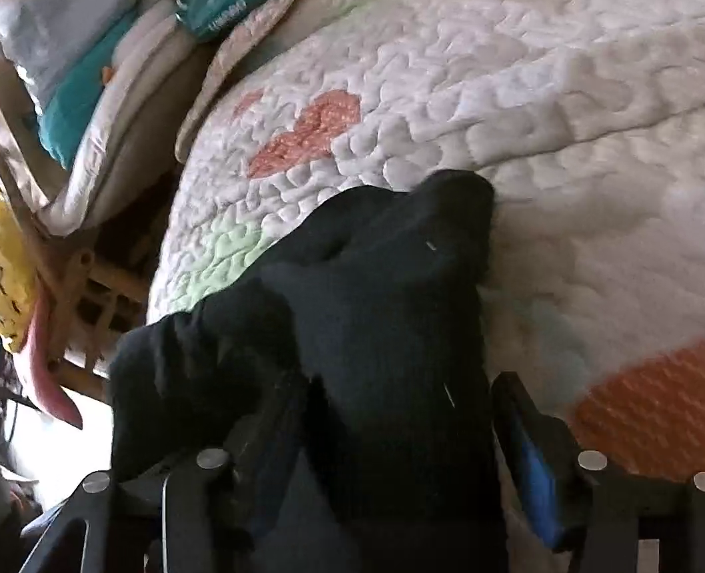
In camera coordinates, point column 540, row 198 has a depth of 15.2 cm.
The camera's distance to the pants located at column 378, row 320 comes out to 10.9 cm.
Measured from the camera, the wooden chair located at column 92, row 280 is 75.7 cm away.
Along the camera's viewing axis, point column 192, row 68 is 42.5 cm out.
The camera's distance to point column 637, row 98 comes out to 12.6 cm.
